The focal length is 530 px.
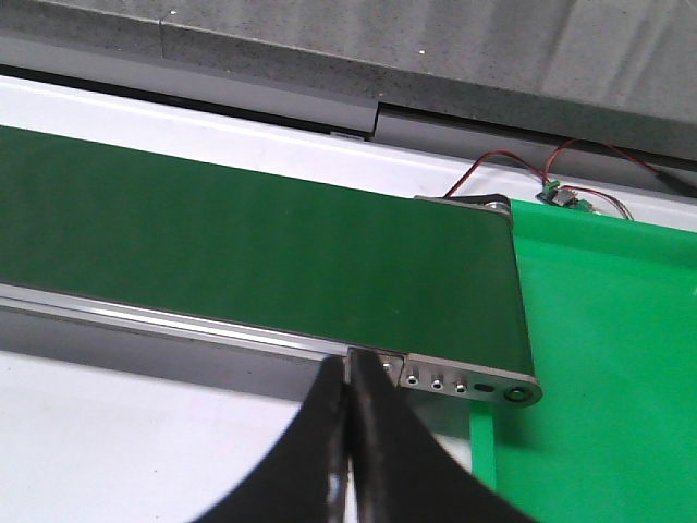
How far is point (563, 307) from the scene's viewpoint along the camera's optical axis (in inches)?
17.28

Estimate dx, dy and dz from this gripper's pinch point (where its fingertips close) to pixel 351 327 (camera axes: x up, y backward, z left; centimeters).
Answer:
(-1.4, -19.8, -0.1)

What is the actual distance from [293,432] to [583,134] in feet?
1.761

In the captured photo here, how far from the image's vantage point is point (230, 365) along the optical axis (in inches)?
13.37

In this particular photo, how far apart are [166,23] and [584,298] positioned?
18.05 inches

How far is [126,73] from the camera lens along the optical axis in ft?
1.849

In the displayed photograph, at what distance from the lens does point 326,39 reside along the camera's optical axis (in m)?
0.546

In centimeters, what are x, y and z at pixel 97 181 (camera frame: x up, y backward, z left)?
(4.7, -37.6, 17.2)

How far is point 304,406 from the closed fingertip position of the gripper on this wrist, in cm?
2.9

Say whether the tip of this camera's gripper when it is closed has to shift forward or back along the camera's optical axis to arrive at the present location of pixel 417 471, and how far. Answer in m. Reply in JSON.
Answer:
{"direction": "back", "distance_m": 0.046}

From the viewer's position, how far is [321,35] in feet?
1.810

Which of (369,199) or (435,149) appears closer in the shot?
(369,199)

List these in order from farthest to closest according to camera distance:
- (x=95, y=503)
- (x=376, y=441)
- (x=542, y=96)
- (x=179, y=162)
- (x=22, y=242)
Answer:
1. (x=542, y=96)
2. (x=179, y=162)
3. (x=22, y=242)
4. (x=95, y=503)
5. (x=376, y=441)

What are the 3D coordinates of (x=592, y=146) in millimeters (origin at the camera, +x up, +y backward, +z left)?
(107, -567, -260)

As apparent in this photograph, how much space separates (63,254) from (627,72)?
576 millimetres

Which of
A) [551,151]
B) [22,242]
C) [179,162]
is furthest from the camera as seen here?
[551,151]

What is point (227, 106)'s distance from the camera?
58.3 centimetres

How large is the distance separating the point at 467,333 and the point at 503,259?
0.078 m

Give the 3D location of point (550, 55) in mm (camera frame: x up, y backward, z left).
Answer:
(213, -593, -225)

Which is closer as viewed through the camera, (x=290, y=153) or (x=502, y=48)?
(x=290, y=153)

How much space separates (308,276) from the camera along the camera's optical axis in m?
0.340

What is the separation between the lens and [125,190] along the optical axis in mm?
373

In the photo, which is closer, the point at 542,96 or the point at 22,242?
the point at 22,242

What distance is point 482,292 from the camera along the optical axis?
349 mm

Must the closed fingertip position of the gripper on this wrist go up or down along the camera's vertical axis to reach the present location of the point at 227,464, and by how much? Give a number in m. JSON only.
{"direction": "down", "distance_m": 0.094}

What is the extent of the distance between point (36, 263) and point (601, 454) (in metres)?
0.368

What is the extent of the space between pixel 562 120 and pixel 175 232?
389 millimetres
